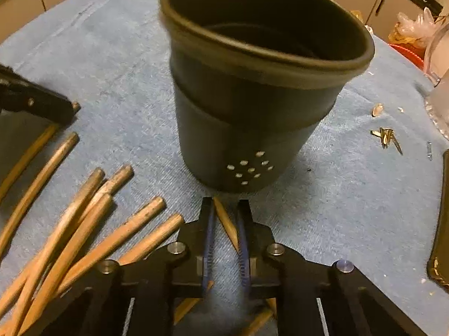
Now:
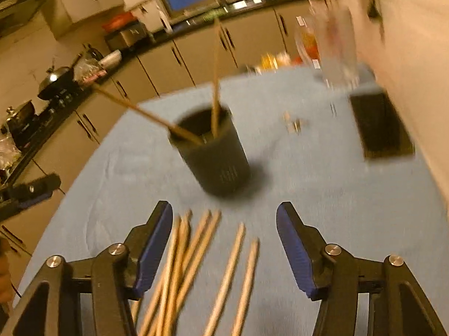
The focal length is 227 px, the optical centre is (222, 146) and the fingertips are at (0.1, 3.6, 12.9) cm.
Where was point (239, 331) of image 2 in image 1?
out of view
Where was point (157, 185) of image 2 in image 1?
[116, 71]
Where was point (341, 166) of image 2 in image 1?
[403, 253]
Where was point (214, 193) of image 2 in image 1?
[195, 172]
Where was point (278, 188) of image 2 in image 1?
[316, 232]
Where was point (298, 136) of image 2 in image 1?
[381, 153]
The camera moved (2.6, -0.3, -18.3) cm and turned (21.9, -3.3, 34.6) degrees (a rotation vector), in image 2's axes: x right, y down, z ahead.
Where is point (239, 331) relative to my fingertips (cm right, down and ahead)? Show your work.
In image 1: out of view, so can't triangulate
Estimated depth ~ 15.9 cm
Right of the camera ~ 1.6 cm
Down from the camera ~ 17.4 cm
From the fingertips = (right, down, depth) - fingertips = (1.6, 17.4, 15.9) - (0.1, 3.6, 12.9) = (1.5, 13.8, 3.0) cm
Would the fingertips close on that exact spot? no
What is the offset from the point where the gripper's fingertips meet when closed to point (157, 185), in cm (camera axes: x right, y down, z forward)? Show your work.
In image 1: (116, 71)
Lens distortion: noticeable, but triangulation still works here
Without the rotation = (116, 71) rotated by (-21.9, 3.3, -34.6) degrees = (133, 223)
Shift in y = 223 - 185 = 38 px
Pixels from centre = 223 - 146 = 77 px
Depth = (focal length * move down - pixels from centre * move ahead) / shift = (227 * (-0.3) - 77 * (-18.3)) / 38 = (-68.1 - (-1409.1)) / 38 = 1341 / 38 = 35.3 cm
Right of the camera ~ -10.7 cm
Down from the camera ~ 6.5 cm
From the fingertips = (right, down, depth) - fingertips = (-10.7, 6.5, 35.3) - (0.1, 3.6, 12.9) = (-10.8, 2.9, 22.4) cm
Would the fingertips close on that exact spot? no
